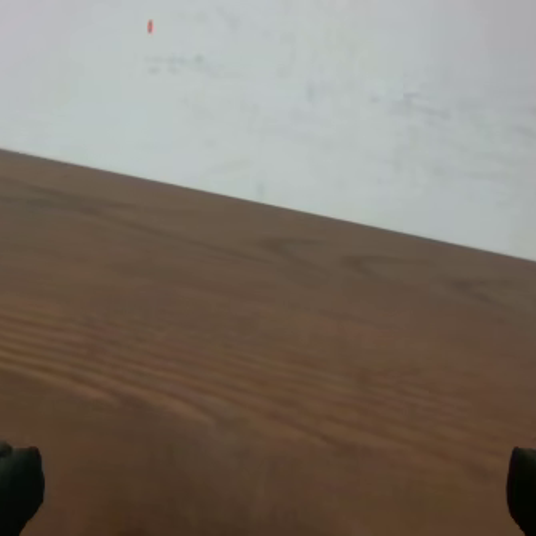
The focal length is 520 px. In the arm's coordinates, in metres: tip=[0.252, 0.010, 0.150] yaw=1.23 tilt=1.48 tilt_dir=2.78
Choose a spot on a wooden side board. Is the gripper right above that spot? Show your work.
Wooden side board: at (277, 373)
Spot straight below the gripper: below the image
Offset right in the image ≈ 0.033 m
Offset up in the image ≈ 0.233 m
Image right, in the arm's axes = (cos(yaw), sin(yaw)) = (cos(1.23), sin(1.23)) = (0.334, 0.942)
Image up, in the arm's axes = (-sin(yaw), cos(yaw)) = (-0.942, 0.334)
Move = offset right × image right + offset up × image up = 0.033 × (0.334, 0.942) + 0.233 × (-0.942, 0.334) = (-0.208, 0.109) m
New position = tip + move = (0.252, 0.010) + (-0.208, 0.109) = (0.044, 0.119) m
Distance to move = √((-0.208)² + 0.109²) = 0.235 m
Lined up (within 0.02 m)? 0.235 ≥ 0.02, so no
